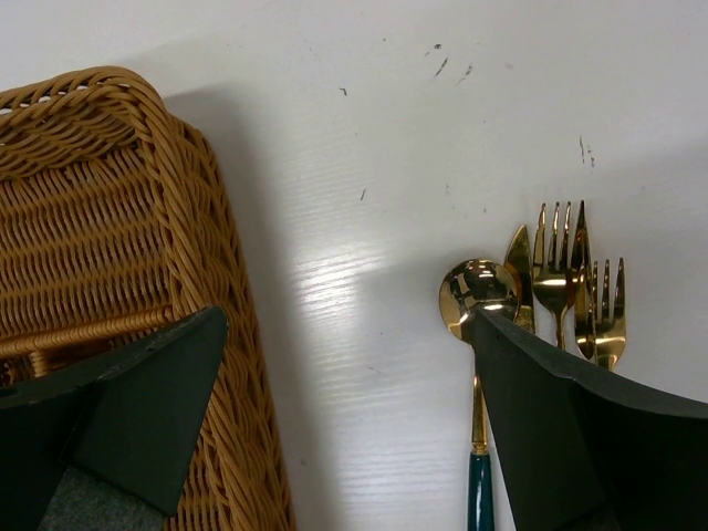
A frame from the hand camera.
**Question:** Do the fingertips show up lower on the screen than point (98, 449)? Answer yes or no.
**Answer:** no

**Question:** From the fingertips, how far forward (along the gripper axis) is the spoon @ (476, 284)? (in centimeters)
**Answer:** 4.0

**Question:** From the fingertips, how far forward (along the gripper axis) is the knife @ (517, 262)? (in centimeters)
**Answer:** 6.3

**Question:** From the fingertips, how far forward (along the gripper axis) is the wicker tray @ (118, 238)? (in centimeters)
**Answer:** 10.3

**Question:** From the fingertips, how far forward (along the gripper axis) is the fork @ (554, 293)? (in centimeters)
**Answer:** 4.8

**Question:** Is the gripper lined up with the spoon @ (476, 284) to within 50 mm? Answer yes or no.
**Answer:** no

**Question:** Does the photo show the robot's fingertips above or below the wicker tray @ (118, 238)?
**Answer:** below

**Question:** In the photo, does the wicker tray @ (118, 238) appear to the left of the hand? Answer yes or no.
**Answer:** yes

